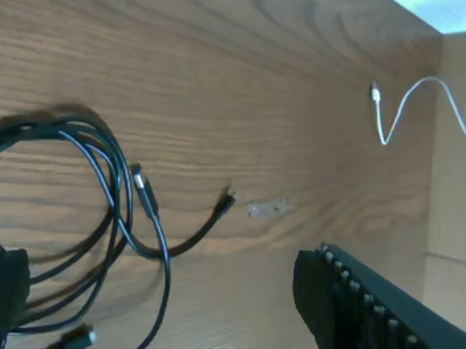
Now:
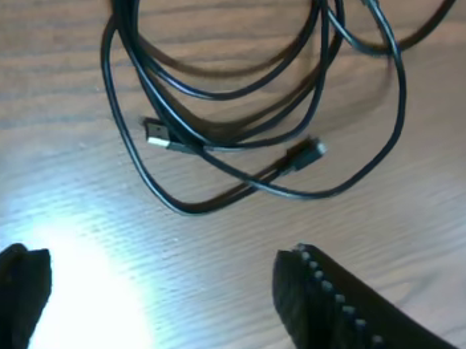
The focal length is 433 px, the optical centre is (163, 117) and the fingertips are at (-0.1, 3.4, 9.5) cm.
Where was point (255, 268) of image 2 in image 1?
out of view
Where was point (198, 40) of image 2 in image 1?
[4, 227]
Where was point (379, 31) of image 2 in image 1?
[156, 239]
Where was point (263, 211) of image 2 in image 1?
out of view
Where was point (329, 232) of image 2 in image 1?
out of view
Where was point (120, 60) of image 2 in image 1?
out of view
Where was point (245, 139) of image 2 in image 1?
[27, 324]
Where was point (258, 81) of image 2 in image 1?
[49, 271]
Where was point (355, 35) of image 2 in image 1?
[137, 240]
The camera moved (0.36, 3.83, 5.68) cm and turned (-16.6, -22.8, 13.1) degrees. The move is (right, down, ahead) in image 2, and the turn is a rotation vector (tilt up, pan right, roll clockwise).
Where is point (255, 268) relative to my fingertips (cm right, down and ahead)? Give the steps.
Match in image 1: out of view, so can't triangulate
Depth by eye ≈ 29.0 cm
Right of the camera = (x − centre x) × depth / focal length = (255 − 163) × 29.0 / 433 = 6.2 cm
Down from the camera = (y − centre y) × depth / focal length = (268 − 117) × 29.0 / 433 = 10.1 cm
Offset = (right, down, depth) − fingertips = (6.2, 10.1, 29.0) − (-0.1, 3.4, 9.5) = (6.3, 6.7, 19.5) cm
If I closed now, would that point be between the fingertips? no
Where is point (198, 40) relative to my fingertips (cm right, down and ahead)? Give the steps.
Match in image 1: (4, 227)
Lens distortion: small
With the camera's turn undone = (4, 227) rotated by (16.6, 22.8, -13.1) degrees = (197, 108)
Shift in y = 108 − 40 = 68 px
Pixels from centre = 108 − 117 = -9 px
Depth = (focal length × move down − pixels from centre × move ahead) / shift = (433 × 3.83 − (-9) × 5.68) / 68 = (1658.39 − (-51.12)) / 68 = 1709.51 / 68 = 25.1 cm
Right of the camera = (x − centre x) × depth / focal length = (198 − 163) × 25.1 / 433 = 2.0 cm
Down from the camera = (y − centre y) × depth / focal length = (40 − 117) × 25.1 / 433 = -4.5 cm
Offset = (right, down, depth) − fingertips = (2.0, -4.5, 25.1) − (-0.1, 3.4, 9.5) = (2.1, -7.9, 15.6) cm
If I closed now, would that point be between the fingertips? no
